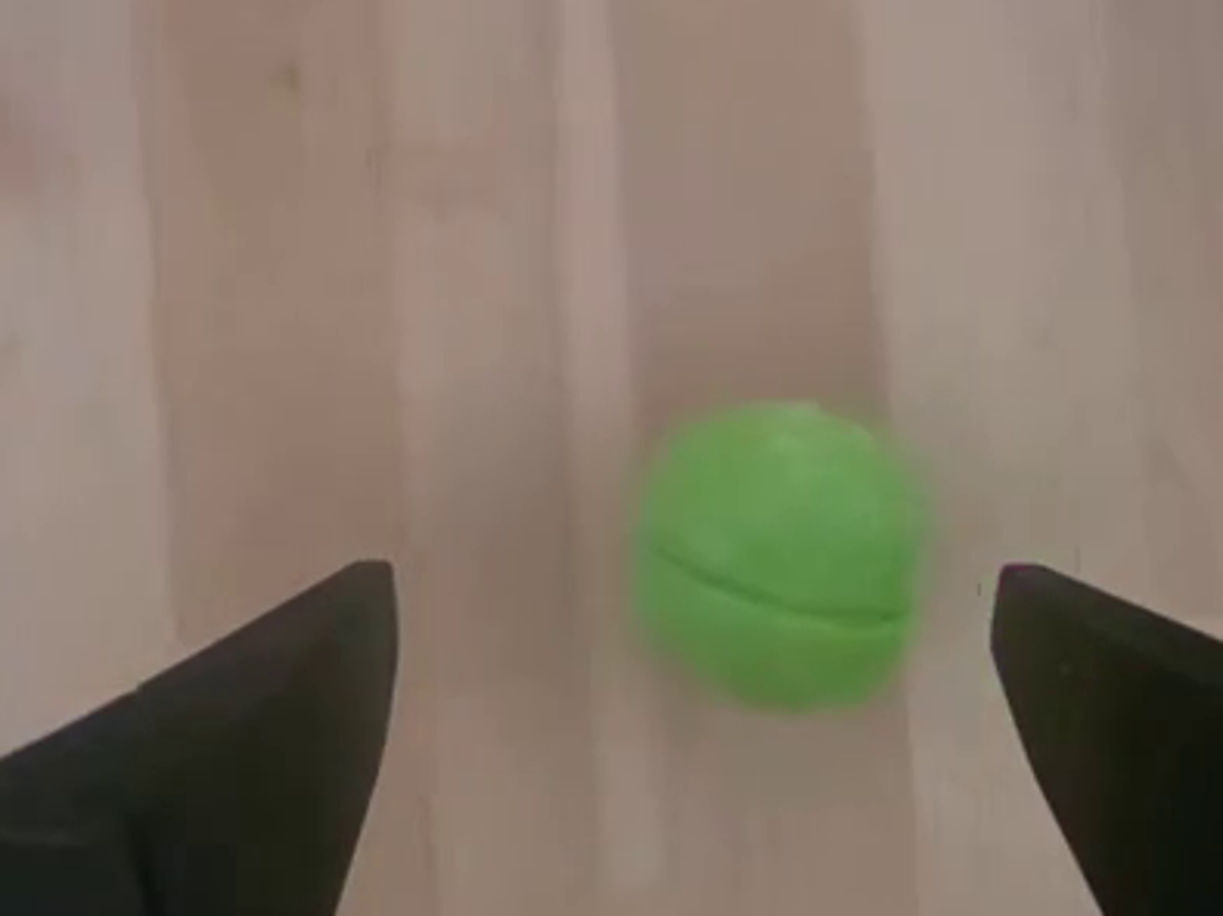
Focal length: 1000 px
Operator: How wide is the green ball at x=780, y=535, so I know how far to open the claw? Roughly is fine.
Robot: 5 cm.
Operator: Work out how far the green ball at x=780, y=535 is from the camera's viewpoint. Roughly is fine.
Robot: 15 cm.
